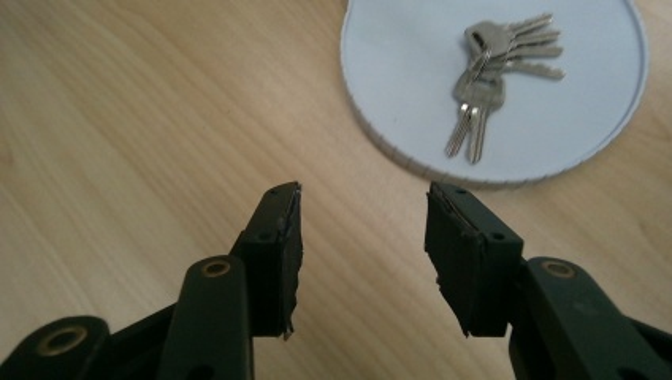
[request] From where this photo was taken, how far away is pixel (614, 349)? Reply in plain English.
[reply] Looks like 0.051 m.
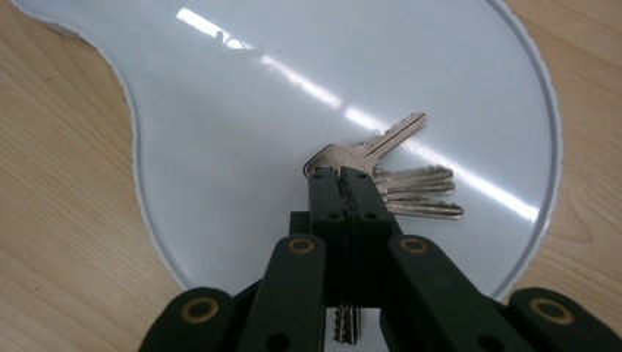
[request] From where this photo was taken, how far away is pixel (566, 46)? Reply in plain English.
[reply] Looks like 0.130 m.
